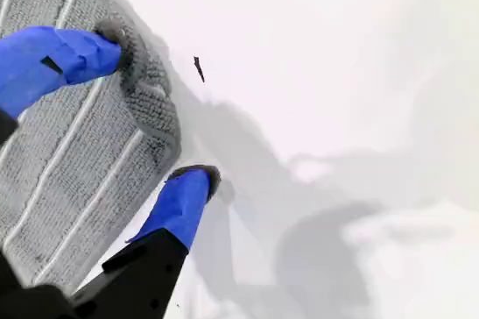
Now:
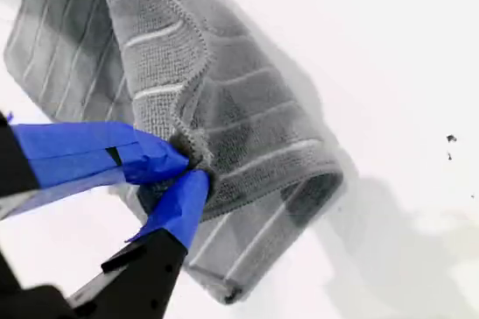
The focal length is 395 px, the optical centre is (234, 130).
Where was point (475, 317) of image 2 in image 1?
out of view
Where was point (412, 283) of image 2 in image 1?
out of view
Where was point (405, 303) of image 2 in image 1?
out of view
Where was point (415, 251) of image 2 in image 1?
hidden
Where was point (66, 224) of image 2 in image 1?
out of view
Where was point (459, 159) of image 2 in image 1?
hidden
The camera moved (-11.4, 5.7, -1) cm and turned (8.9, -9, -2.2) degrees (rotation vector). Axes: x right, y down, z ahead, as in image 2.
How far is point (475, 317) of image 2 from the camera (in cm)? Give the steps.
In image 1: out of view, so can't triangulate
Depth ≈ 19.6 cm
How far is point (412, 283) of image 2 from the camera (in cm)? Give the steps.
In image 1: out of view, so can't triangulate
Depth ≈ 21.3 cm
